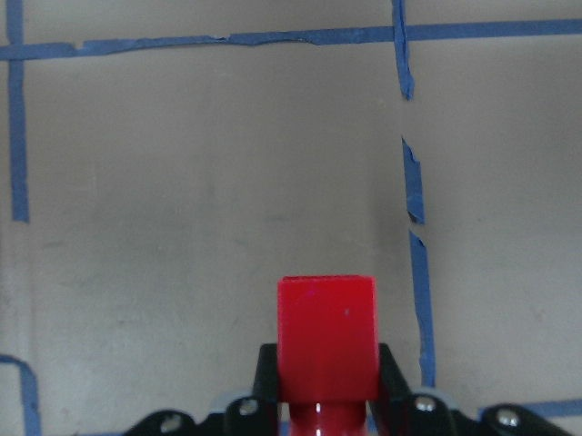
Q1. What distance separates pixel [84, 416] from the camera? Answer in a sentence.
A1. The camera is separated from pixel [84, 416] by 249 mm.

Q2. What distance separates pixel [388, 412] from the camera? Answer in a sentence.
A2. The camera is separated from pixel [388, 412] by 111 mm.

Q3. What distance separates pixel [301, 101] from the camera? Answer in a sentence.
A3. The camera is separated from pixel [301, 101] by 260 mm.

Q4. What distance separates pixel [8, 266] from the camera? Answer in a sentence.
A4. The camera is separated from pixel [8, 266] by 252 mm.

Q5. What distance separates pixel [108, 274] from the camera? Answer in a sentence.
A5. The camera is separated from pixel [108, 274] by 253 mm.

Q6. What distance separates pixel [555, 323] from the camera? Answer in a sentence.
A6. The camera is separated from pixel [555, 323] by 257 mm.

